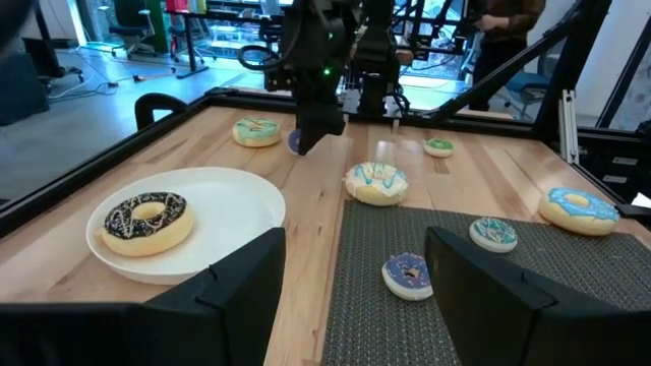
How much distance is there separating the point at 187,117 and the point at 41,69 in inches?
167.37

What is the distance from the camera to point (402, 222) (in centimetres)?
39.3

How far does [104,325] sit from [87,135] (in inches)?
135.24

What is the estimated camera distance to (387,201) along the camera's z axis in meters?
0.41

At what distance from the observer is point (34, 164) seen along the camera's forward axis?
2.28 metres

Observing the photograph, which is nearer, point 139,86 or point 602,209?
point 602,209

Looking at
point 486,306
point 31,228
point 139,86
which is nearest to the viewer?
point 486,306

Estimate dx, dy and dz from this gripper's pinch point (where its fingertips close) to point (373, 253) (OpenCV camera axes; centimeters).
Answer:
(3.7, 4.9, 23.0)

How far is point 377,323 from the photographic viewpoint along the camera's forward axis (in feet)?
0.87

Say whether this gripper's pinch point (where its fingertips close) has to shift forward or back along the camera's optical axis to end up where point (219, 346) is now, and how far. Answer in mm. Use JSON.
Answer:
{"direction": "back", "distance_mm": 52}

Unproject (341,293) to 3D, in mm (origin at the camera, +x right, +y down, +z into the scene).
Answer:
(12, 94, 291)

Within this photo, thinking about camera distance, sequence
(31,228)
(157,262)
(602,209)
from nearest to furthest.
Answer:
(157,262), (31,228), (602,209)

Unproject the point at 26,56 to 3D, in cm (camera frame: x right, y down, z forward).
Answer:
(-281.5, -122.6, 305.8)

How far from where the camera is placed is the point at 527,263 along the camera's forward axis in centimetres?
34.1

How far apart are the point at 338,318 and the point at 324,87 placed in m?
0.31

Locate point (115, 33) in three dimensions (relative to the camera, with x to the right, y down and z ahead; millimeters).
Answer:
(-2867, -2086, 4404)

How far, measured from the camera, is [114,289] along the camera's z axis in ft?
0.90

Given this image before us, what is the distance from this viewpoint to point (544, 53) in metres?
0.61

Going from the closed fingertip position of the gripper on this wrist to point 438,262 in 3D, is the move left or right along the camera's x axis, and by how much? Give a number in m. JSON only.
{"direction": "right", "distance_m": 0.022}

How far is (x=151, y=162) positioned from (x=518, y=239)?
19.74 inches

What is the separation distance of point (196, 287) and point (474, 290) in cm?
6.2

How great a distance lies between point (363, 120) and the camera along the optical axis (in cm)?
71.7

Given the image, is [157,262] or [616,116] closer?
[157,262]

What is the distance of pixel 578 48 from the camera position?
1.951ft

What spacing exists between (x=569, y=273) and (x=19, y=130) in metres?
3.80

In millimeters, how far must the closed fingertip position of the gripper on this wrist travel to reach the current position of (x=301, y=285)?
202
